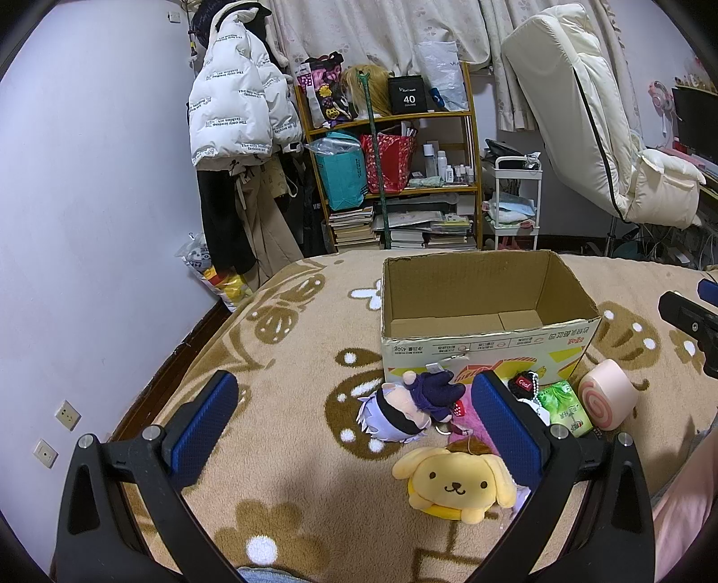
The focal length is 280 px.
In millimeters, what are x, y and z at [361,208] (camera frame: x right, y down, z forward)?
(25, -363, 1157)

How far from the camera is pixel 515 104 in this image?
0.838 m

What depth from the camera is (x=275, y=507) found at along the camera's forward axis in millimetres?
210

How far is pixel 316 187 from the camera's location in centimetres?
121.4

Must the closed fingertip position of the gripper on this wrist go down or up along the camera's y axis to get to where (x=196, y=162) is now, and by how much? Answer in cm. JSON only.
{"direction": "up", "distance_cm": 43.5}

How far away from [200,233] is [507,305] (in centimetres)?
126.6

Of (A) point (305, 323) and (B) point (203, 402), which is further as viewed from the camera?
(A) point (305, 323)

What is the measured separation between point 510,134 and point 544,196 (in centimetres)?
39.0

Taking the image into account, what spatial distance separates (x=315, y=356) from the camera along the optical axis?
0.388m

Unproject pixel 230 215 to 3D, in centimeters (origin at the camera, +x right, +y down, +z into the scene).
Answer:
(-50.2, -30.8, 100.6)

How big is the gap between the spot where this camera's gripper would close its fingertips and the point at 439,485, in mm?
157

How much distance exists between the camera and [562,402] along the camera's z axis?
22.2 centimetres

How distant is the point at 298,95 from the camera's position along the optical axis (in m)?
0.897

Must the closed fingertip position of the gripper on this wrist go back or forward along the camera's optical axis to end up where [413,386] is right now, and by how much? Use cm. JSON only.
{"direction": "forward", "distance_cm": 11.7}

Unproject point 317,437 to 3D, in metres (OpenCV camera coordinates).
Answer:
(-0.042, 0.165, 0.283)

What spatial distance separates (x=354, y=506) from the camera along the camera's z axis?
21.0 centimetres

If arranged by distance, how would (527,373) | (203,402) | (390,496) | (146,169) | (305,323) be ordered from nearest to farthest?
(203,402), (390,496), (527,373), (305,323), (146,169)

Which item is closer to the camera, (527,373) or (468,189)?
(527,373)

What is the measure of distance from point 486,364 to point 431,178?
3.403ft

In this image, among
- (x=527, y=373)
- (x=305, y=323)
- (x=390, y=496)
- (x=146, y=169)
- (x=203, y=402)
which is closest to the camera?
(x=203, y=402)

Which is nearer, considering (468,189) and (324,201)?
(468,189)

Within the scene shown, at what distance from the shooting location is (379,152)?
3.274ft

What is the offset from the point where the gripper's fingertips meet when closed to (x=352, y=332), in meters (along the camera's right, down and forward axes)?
(-0.004, 0.025, 0.287)

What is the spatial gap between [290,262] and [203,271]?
1.315ft

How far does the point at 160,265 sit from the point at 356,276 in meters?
0.935

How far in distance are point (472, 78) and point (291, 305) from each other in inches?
52.04

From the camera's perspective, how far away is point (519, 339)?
225 mm
